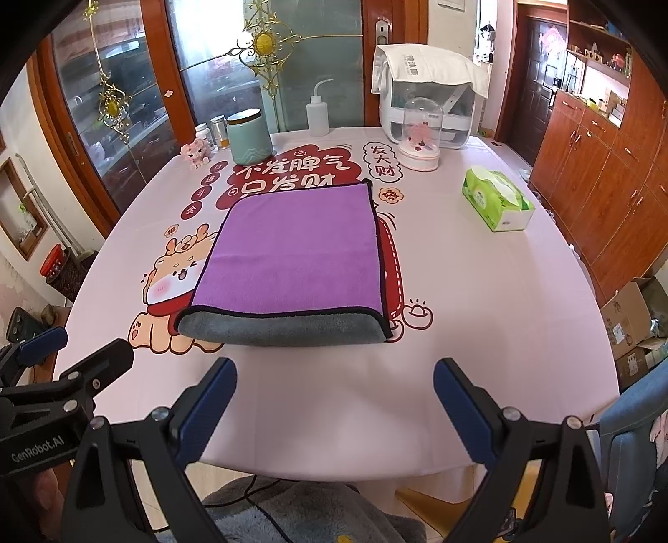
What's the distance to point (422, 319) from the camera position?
323 mm
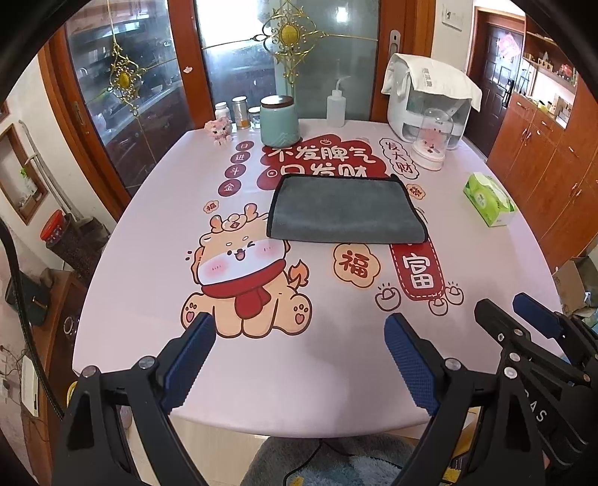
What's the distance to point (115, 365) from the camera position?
272 mm
